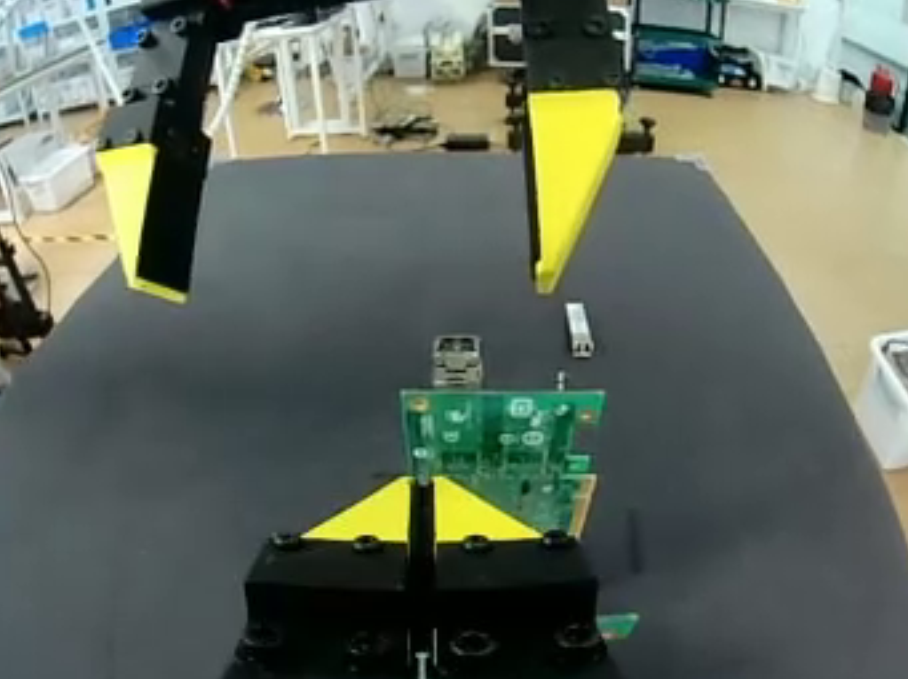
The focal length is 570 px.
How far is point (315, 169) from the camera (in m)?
0.703
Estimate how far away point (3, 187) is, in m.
2.226
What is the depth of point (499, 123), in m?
2.983
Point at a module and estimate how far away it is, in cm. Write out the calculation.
Location: (499, 443)
Endpoints: (407, 458), (588, 462)
Size in pixels = sqrt((588 - 407)^2 + (462 - 458)^2) = 181 px
True size: about 6.4 cm
Distance = focal length * true size / size in pixels = 570 * 6.4 / 181 = 20.2 cm
